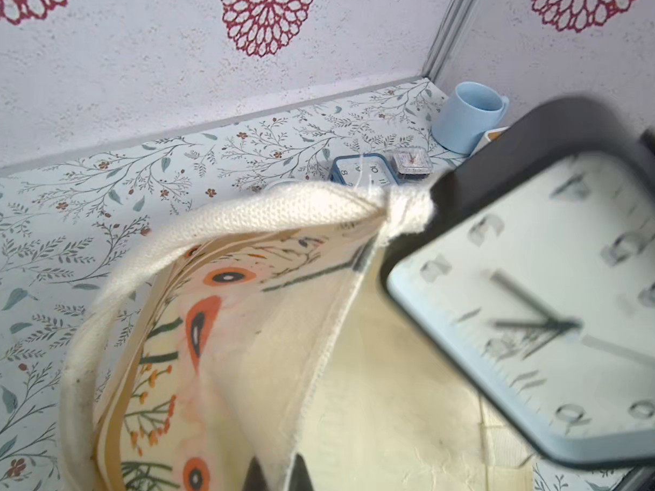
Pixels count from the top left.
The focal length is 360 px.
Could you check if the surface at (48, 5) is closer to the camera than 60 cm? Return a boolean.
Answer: True
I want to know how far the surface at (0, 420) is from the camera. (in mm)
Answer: 313 mm.
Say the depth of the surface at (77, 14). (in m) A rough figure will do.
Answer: 0.44 m.
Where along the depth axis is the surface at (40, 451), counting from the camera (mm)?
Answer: 308 mm.
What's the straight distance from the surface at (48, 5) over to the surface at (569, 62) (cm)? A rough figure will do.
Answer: 83 cm.
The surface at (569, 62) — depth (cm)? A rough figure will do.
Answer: 73 cm.
